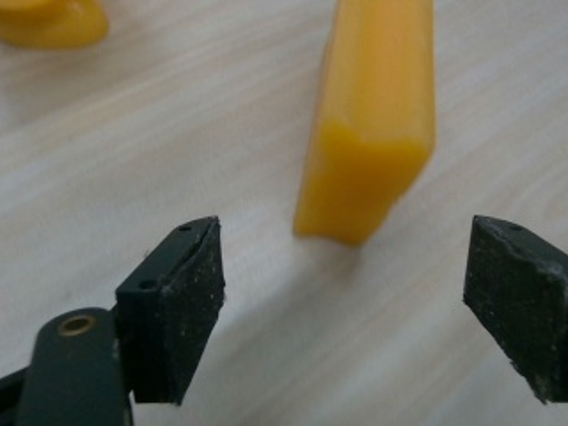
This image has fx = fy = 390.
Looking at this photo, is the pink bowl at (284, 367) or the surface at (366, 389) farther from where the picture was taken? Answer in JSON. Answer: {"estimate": null}
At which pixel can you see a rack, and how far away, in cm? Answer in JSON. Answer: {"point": null, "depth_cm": null}
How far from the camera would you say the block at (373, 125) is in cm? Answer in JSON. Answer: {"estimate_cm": 9.7}
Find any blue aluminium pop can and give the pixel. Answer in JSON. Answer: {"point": null}
